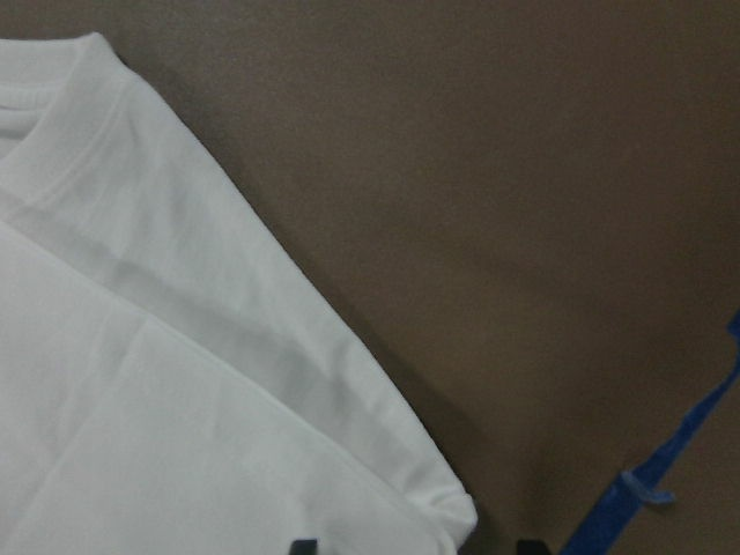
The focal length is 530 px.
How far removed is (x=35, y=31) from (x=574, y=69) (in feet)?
0.66

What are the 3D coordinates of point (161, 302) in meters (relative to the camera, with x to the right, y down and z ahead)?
(-0.072, 0.009, 0.184)

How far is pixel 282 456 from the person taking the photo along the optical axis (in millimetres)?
168

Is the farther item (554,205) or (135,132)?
(135,132)

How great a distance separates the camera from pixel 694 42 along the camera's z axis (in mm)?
166

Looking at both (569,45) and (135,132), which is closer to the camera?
(569,45)

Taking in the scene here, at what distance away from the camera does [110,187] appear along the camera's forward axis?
0.19 m

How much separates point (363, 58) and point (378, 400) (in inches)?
4.52

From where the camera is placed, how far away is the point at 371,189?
0.18m

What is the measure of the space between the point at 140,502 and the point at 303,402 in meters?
0.06

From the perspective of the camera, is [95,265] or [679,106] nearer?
[679,106]

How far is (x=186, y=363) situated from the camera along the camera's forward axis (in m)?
0.18

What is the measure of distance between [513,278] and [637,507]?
75 millimetres

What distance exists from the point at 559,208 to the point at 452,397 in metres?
0.07

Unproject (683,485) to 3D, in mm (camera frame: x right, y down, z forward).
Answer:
(89, 60, 152)

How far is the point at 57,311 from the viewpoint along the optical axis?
0.622 feet

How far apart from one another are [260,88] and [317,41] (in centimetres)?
2.6

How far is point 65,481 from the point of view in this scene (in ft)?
0.59

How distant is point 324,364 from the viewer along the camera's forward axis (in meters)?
0.17

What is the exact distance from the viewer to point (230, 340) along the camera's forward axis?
178 millimetres

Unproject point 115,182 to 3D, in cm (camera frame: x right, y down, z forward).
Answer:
(-9.2, -3.4, 19.3)
